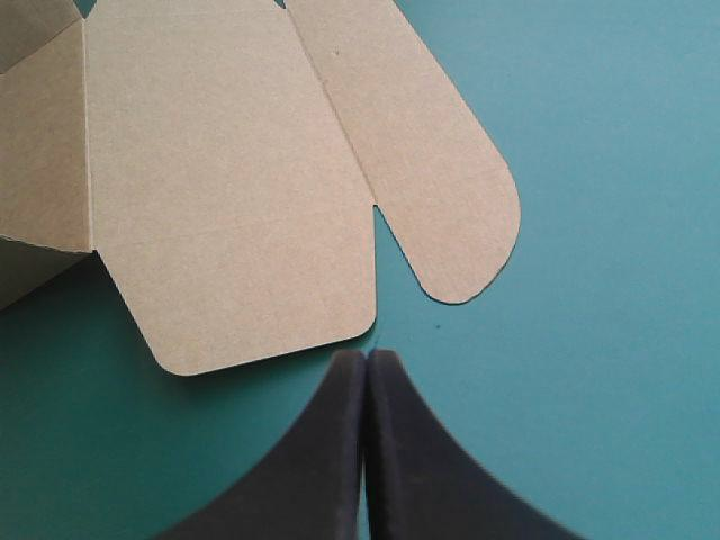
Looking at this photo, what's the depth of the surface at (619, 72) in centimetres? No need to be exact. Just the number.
46
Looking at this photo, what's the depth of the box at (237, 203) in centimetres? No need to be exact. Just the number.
38
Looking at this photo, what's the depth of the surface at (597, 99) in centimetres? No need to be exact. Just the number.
44
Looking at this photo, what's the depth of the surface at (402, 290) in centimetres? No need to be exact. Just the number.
35
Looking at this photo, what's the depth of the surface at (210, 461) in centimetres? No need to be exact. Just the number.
29
